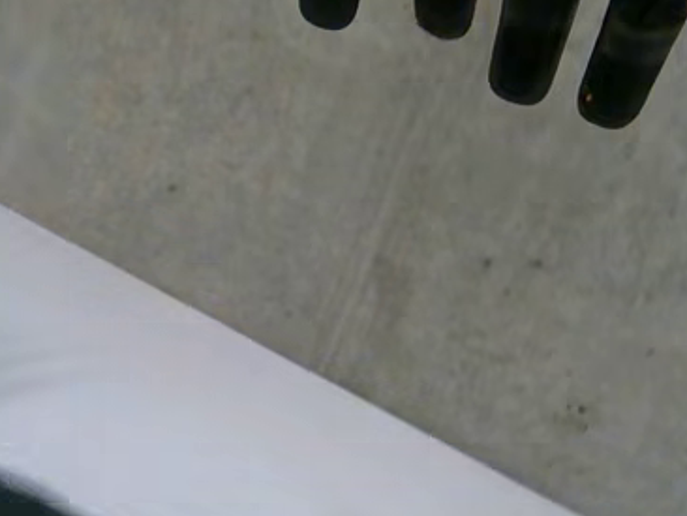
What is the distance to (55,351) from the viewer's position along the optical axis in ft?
1.760

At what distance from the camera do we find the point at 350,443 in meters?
0.560

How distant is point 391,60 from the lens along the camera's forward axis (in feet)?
2.047

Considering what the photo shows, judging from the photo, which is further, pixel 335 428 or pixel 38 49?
pixel 38 49

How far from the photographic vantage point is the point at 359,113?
2.092 feet

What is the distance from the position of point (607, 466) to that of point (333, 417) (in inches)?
8.44

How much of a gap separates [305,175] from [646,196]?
0.914 feet

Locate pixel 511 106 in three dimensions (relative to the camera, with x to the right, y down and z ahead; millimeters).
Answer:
(130, -118, 588)

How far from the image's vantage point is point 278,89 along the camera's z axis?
66.6cm

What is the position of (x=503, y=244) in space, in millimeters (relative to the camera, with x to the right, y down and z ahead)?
(127, -10, 596)

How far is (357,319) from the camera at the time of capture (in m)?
0.648

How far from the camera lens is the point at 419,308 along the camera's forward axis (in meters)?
0.625

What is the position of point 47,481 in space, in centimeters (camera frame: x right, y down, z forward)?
(-16.1, 12.2, 39.0)

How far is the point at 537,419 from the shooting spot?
59.1cm

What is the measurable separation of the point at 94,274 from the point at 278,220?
7.47 inches

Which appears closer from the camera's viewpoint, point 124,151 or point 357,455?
point 357,455

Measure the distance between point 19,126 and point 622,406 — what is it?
65.5 cm

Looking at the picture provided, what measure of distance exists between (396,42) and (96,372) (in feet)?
1.170

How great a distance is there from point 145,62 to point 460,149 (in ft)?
1.072

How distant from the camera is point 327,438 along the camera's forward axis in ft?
1.820
